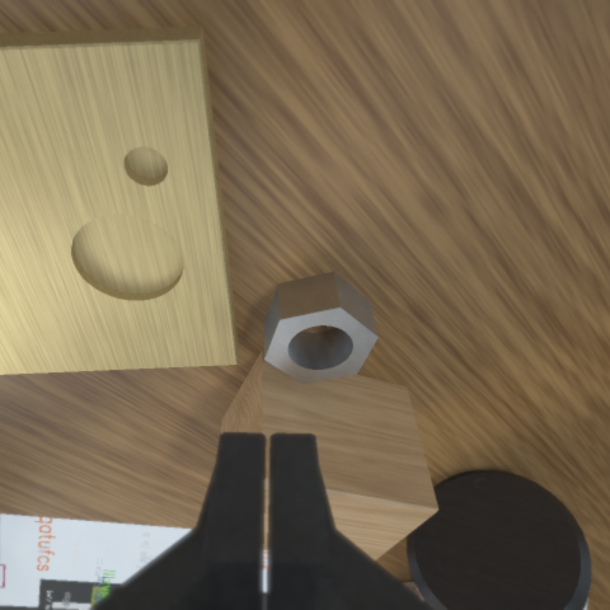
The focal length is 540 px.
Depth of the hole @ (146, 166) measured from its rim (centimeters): 0.4 centimetres
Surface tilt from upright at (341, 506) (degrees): 90 deg
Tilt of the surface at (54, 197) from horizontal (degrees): 0 deg
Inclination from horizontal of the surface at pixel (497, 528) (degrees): 90 deg
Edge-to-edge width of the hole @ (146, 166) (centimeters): 1.1 centimetres
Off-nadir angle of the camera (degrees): 43 deg
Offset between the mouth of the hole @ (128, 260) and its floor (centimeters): 0.3 centimetres
